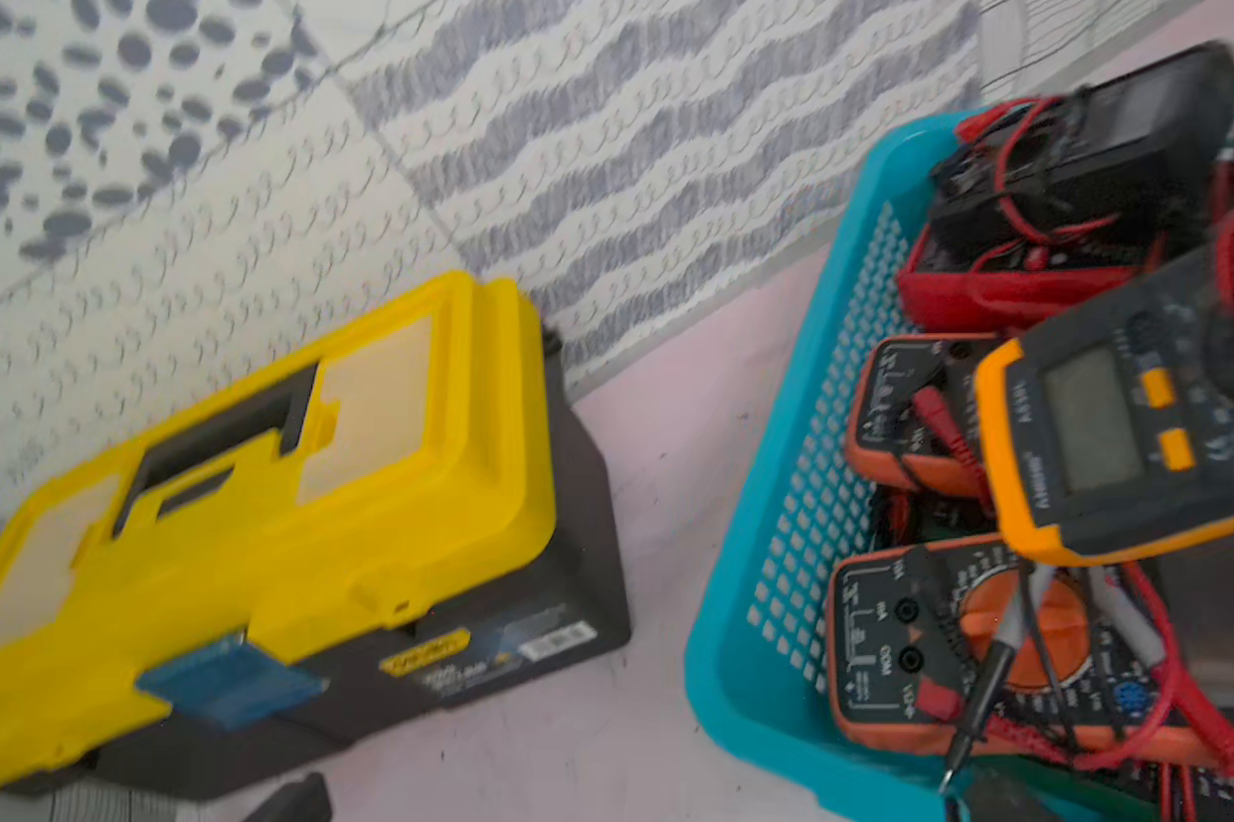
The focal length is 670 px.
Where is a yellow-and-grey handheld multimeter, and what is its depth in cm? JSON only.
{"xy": [1101, 437], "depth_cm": 17.9}
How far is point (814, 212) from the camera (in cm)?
57.0
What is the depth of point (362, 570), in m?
0.293
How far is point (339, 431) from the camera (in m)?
0.320
